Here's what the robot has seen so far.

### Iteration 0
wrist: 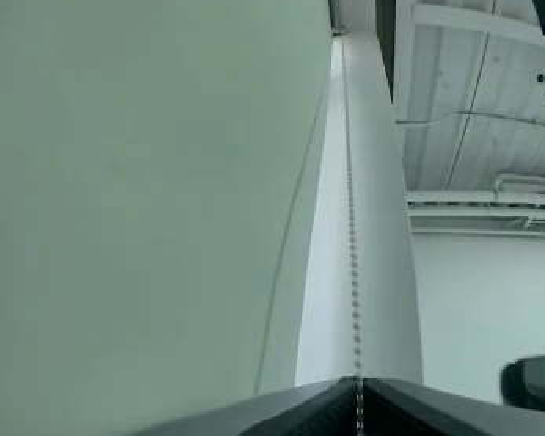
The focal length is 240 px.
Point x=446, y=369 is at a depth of 1.13 meters.
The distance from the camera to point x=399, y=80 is 1.16 meters.
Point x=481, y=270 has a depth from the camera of 1.41 meters.

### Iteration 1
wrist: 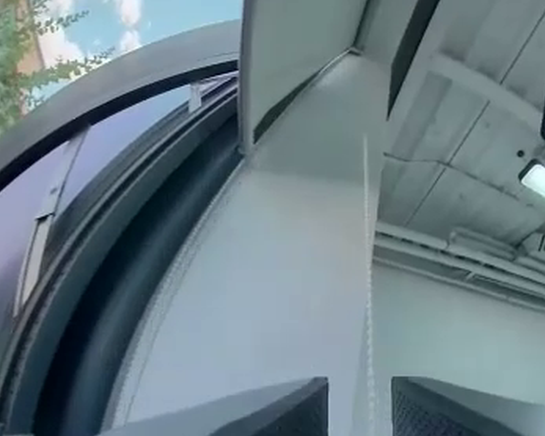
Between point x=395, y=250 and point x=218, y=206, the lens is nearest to point x=218, y=206.

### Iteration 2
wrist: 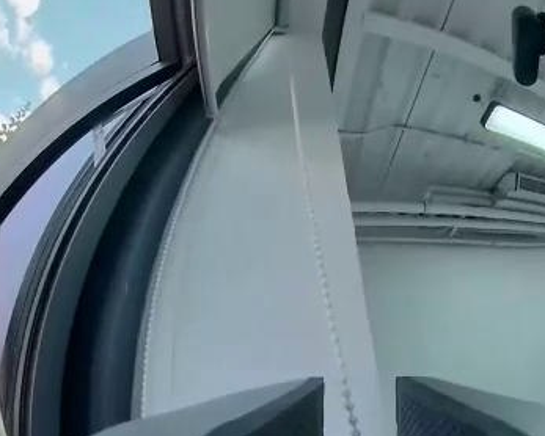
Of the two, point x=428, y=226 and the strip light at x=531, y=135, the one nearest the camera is the strip light at x=531, y=135.
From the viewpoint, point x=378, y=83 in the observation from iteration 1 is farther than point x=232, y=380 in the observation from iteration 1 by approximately 0.55 meters.
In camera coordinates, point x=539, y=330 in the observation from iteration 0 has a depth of 0.92 meters.
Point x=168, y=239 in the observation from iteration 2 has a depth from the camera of 0.29 meters.
